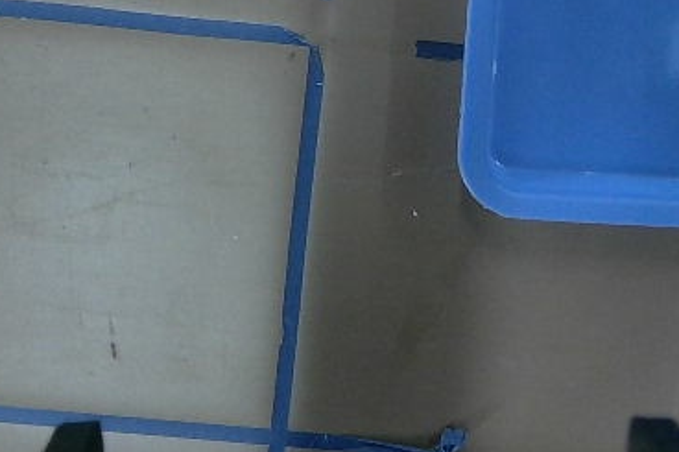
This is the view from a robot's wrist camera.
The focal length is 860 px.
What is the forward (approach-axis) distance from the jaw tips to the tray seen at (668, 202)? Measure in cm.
Approx. 32.0 cm
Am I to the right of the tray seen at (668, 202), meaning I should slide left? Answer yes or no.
No
